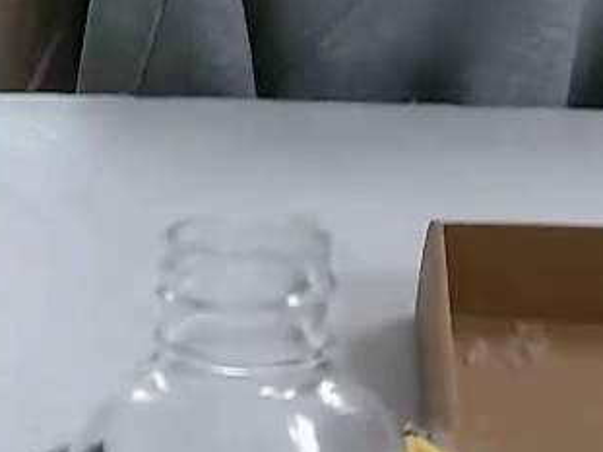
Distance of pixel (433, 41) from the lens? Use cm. That's 53.3 cm.
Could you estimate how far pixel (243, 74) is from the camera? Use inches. Maybe 21.3 in.
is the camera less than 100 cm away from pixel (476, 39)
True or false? true
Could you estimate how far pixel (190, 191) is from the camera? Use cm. Estimated at 44.0 cm.
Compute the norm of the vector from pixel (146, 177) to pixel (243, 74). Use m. Close to 0.122 m.
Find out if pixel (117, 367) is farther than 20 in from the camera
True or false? false
